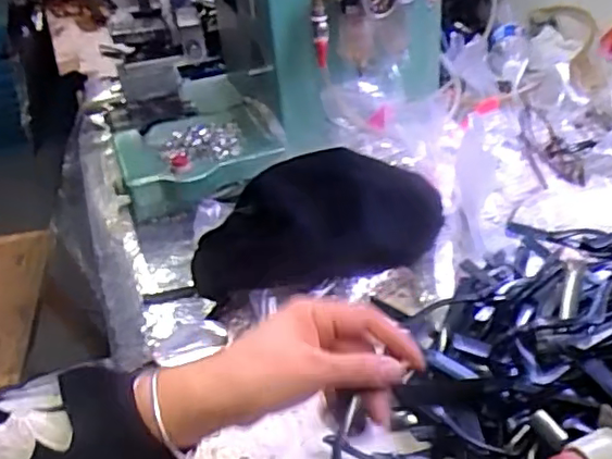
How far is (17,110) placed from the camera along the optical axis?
2.352 meters

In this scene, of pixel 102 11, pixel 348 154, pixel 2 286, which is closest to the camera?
pixel 348 154

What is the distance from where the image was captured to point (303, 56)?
86.1cm

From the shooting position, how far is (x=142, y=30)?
0.931 m

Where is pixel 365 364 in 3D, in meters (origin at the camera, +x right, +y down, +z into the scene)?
(0.039, 0.089, 0.432)

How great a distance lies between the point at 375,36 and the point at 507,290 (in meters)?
0.397

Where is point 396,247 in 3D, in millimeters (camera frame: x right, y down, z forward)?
(91, 18, 659)

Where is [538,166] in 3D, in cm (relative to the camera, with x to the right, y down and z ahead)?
(30.8, -8.3, 86.4)

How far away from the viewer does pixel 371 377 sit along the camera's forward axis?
435mm

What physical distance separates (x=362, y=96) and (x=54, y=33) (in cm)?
95.7

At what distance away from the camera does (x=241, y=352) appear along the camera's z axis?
0.430 m

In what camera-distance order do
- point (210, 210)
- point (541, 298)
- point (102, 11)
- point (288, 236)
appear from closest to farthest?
point (541, 298) → point (288, 236) → point (210, 210) → point (102, 11)

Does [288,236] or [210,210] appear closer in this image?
[288,236]

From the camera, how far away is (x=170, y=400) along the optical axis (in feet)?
1.387

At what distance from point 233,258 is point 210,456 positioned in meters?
0.202

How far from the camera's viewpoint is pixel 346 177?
0.712 meters

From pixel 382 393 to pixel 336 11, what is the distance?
53.0 cm

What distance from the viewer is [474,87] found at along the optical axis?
42.78 inches

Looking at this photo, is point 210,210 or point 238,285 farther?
point 210,210

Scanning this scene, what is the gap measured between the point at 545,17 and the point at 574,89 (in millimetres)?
416

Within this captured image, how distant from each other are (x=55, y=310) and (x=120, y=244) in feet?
1.728

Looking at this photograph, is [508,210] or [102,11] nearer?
[508,210]

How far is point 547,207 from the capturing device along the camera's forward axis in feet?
2.540
